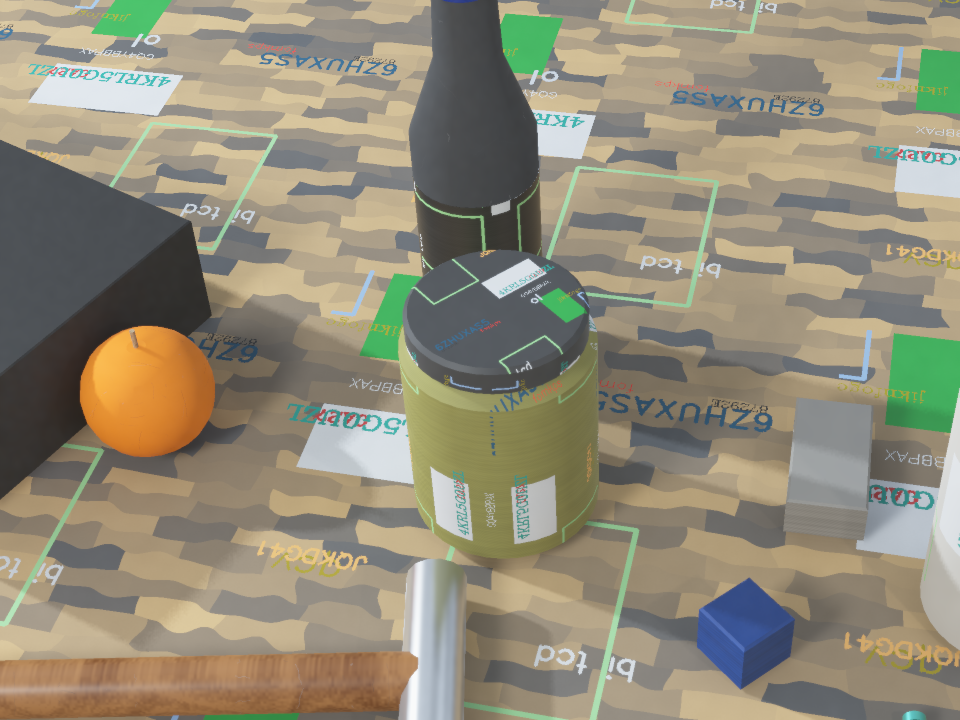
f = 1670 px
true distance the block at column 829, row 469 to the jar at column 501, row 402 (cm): 17.0
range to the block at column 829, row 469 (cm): 76.4
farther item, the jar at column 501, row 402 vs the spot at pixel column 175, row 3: spot at pixel column 175, row 3
